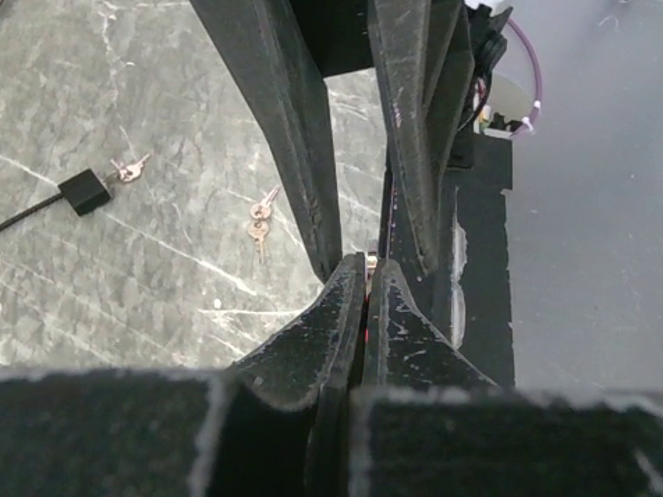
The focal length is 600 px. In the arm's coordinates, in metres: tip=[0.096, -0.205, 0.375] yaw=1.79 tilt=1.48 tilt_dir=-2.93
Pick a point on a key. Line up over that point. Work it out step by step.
Key: at (263, 209)
Spot straight below the gripper: (314, 491)
Gap right in the image ≈ -0.069 m
Gap up in the image ≈ 0.239 m
Image right, in the arm's axes = (cos(yaw), sin(yaw)) = (cos(1.79), sin(1.79)) = (-0.217, 0.976)
Image up, in the arm's axes = (-sin(yaw), cos(yaw)) = (-0.976, -0.217)
Move = gap right * image right + gap up * image up = -0.069 * (-0.217, 0.976) + 0.239 * (-0.976, -0.217) = (-0.218, -0.119) m
New position = tip + move = (0.096, -0.205) + (-0.218, -0.119) = (-0.122, -0.324) m
Length of the move = sqrt((-0.218)^2 + (-0.119)^2) = 0.248 m
Lined up before moving (within 0.02 m)? 0.248 >= 0.02, so no
